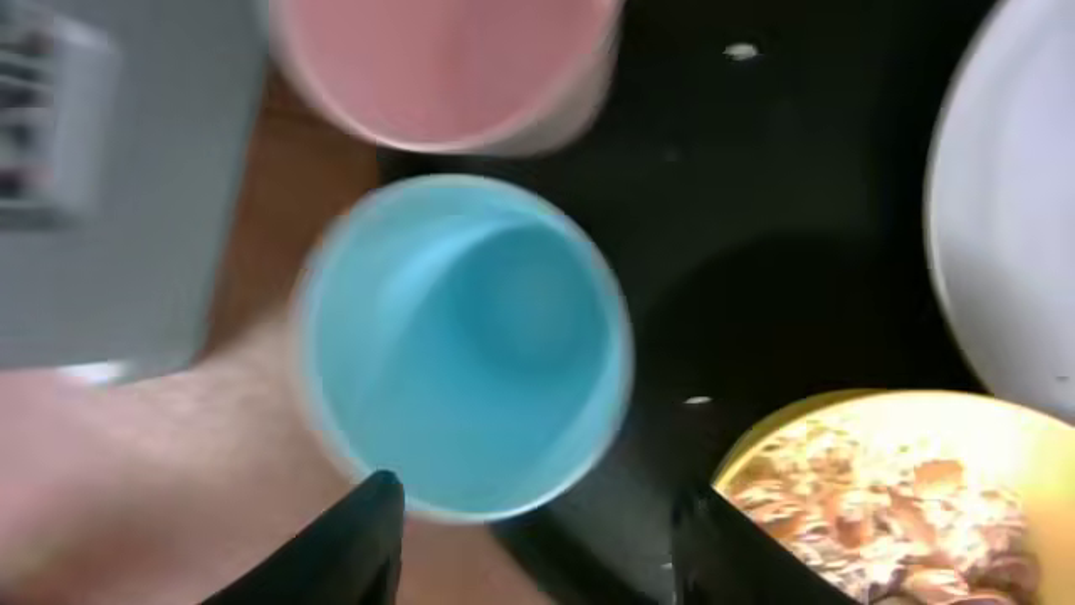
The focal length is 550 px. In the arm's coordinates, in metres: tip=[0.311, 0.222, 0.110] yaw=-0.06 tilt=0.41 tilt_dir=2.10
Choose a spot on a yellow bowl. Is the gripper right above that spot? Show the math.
Yellow bowl: at (1010, 442)
Where the gripper would land: (566, 435)
Gap right in the image ≈ 0.116 m
Gap up in the image ≈ -0.009 m
Image right, in the arm's axes = (cos(yaw), sin(yaw)) = (cos(-0.06), sin(-0.06)) = (0.998, -0.060)
Image up, in the arm's axes = (-sin(yaw), cos(yaw)) = (0.060, 0.998)
Move = gap right × image right + gap up × image up = 0.116 × (0.998, -0.060) + (-0.009) × (0.060, 0.998) = (0.115, -0.016) m
Target = tip + move = (0.311, 0.222) + (0.115, -0.016) = (0.426, 0.206) m
Distance to move = √(0.115² + (-0.016)²) = 0.116 m
Lined up (within 0.02 m)? 0.116 ≥ 0.02, so no
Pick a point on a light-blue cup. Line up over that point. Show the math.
Light-blue cup: at (467, 347)
Where the gripper would land: (566, 435)
Gap right in the image ≈ -0.042 m
Gap up in the image ≈ 0.012 m
Image right, in the arm's axes = (cos(yaw), sin(yaw)) = (cos(-0.06), sin(-0.06)) = (0.998, -0.060)
Image up, in the arm's axes = (-sin(yaw), cos(yaw)) = (0.060, 0.998)
Move = gap right × image right + gap up × image up = -0.042 × (0.998, -0.060) + 0.012 × (0.060, 0.998) = (-0.041, 0.014) m
Target = tip + move = (0.311, 0.222) + (-0.041, 0.014) = (0.270, 0.236) m
Distance to move = √((-0.041)² + 0.014²) = 0.043 m
Lined up before the move (within 0.02 m)? 0.043 ≥ 0.02, so no
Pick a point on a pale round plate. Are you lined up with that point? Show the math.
Pale round plate: at (1001, 162)
Where the gripper would land: (566, 435)
Gap right in the image ≈ 0.121 m
Gap up in the image ≈ 0.071 m
Image right, in the arm's axes = (cos(yaw), sin(yaw)) = (cos(-0.06), sin(-0.06)) = (0.998, -0.060)
Image up, in the arm's axes = (-sin(yaw), cos(yaw)) = (0.060, 0.998)
Move = gap right × image right + gap up × image up = 0.121 × (0.998, -0.060) + 0.071 × (0.060, 0.998) = (0.125, 0.064) m
Target = tip + move = (0.311, 0.222) + (0.125, 0.064) = (0.436, 0.286) m
Distance to move = √(0.125² + 0.064²) = 0.140 m
Lined up (within 0.02 m)? 0.140 ≥ 0.02, so no
